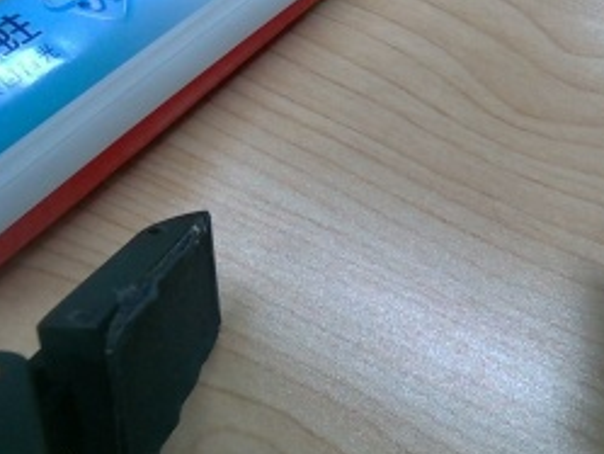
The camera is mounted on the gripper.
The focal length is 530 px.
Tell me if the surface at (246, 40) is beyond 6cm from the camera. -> Yep
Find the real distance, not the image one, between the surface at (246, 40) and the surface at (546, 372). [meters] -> 0.097m
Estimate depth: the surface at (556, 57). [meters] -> 0.127m
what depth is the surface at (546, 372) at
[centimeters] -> 9.5cm
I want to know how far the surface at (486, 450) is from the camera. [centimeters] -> 9.1cm
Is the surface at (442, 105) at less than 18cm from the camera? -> Yep
